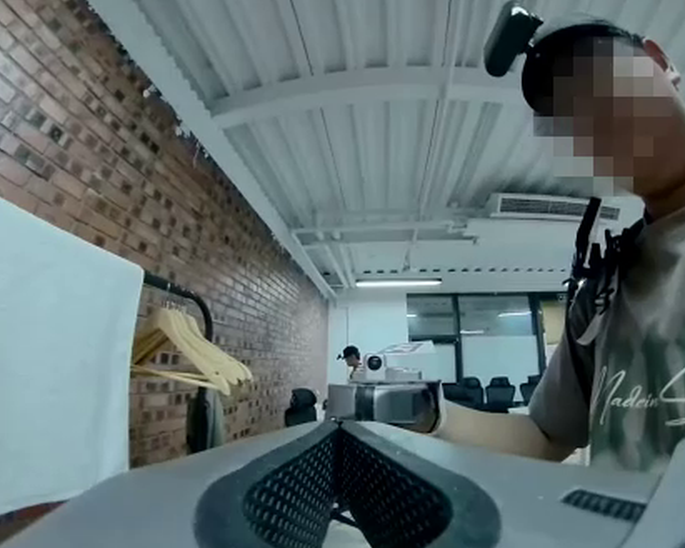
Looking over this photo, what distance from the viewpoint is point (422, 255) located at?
3.699 metres

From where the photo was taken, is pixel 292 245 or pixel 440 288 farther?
pixel 440 288

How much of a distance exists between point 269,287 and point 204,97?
1.482 metres

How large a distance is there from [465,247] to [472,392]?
2105mm

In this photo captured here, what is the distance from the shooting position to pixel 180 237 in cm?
107.0

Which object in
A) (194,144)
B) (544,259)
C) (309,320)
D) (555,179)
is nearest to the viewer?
(194,144)

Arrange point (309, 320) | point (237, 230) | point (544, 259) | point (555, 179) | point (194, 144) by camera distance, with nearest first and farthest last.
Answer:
point (194, 144) → point (237, 230) → point (555, 179) → point (309, 320) → point (544, 259)

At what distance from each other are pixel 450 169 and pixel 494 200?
18.55 inches

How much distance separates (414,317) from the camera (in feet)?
13.966

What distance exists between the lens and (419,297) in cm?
435.3

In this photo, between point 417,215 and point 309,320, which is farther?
point 309,320

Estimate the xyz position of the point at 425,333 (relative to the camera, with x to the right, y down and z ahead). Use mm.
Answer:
(1449, 1024, 4156)

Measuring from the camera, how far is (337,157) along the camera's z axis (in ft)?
6.395

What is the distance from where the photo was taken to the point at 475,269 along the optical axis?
4.150 metres

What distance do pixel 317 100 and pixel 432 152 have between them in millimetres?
994

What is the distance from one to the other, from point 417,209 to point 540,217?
1.201 m

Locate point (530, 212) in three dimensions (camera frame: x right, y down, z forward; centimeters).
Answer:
(168.5, -58.7, 196.6)

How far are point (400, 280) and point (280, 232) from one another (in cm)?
192.6

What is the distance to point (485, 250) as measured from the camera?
3467mm

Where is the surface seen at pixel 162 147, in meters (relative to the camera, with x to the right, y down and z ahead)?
(-0.794, -0.587, 0.935)

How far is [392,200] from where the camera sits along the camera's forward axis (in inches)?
97.26

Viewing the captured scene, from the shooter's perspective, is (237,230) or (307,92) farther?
(237,230)

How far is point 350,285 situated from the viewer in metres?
3.960
